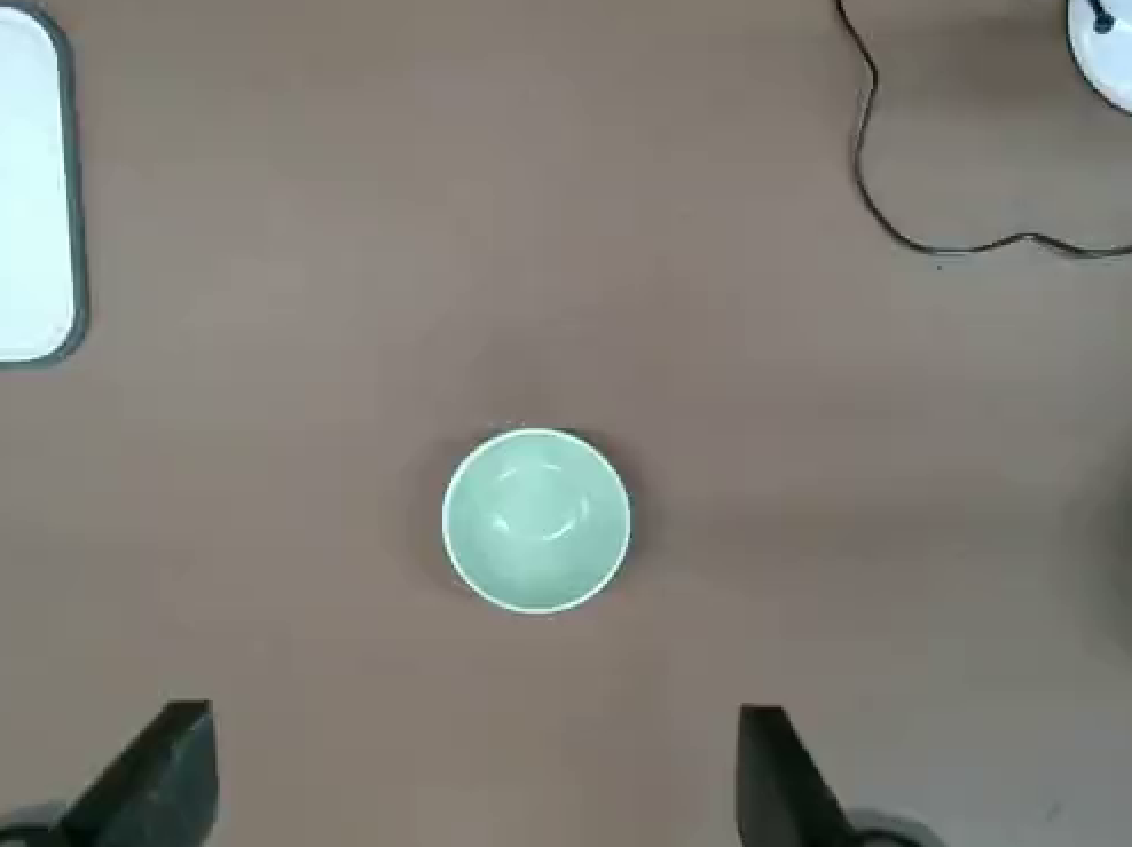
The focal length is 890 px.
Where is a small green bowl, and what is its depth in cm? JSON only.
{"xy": [537, 523], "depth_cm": 61.3}
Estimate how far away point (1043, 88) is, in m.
0.579
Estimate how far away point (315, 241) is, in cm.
61.2
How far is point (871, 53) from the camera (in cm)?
58.2
